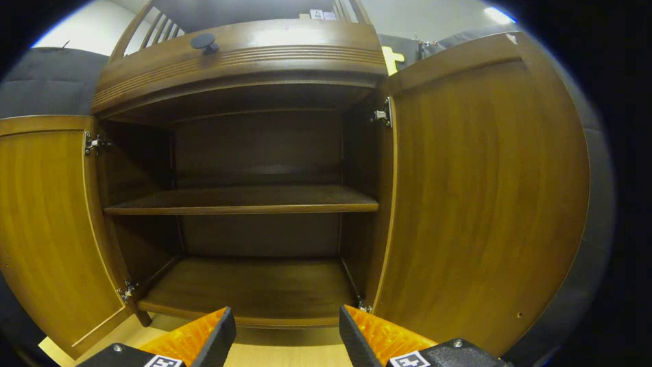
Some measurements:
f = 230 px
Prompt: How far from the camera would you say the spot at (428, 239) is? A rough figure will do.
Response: 24 centimetres

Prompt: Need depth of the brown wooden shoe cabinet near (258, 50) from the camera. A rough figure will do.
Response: 27 centimetres

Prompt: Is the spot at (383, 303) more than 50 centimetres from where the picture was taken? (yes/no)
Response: no

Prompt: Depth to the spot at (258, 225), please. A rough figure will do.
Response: 65 centimetres

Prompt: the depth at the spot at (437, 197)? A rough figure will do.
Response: 23 centimetres

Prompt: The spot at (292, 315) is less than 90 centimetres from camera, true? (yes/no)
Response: yes

